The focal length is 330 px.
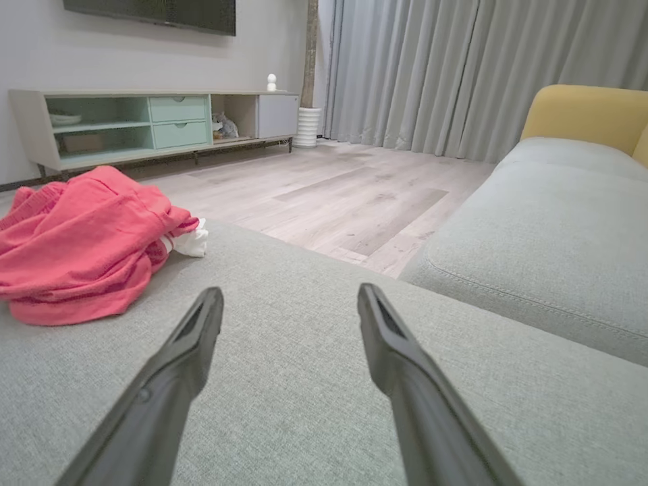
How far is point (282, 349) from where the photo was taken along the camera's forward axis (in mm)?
256

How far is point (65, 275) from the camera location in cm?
25.9

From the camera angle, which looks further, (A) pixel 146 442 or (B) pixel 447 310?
(B) pixel 447 310

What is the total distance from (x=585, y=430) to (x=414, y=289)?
0.620 ft

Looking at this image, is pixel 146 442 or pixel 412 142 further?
pixel 412 142

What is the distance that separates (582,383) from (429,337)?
11.4cm

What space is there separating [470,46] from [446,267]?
3330 millimetres

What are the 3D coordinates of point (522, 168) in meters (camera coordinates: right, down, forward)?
(0.644, -0.240, 1.179)

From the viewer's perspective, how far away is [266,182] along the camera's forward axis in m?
2.129

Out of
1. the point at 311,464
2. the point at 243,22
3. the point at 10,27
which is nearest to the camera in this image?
the point at 311,464

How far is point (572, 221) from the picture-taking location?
2.211 ft

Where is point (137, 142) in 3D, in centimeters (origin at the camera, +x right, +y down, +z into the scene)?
(-116.1, -62.8, 200.6)

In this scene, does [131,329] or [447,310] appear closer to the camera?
[131,329]

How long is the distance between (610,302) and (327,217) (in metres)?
1.270

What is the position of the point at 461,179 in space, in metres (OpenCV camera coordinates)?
(0.989, -0.457, 2.593)

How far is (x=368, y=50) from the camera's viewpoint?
356.4cm

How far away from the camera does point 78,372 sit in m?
0.215

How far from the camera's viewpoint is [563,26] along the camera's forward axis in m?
2.815

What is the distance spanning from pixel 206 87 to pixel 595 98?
2549mm

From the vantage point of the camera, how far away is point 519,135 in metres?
3.167

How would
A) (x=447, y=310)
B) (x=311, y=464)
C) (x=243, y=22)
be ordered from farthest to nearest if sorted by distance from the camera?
(x=243, y=22), (x=447, y=310), (x=311, y=464)

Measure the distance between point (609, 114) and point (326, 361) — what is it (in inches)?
104.69

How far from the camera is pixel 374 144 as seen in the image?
12.472ft
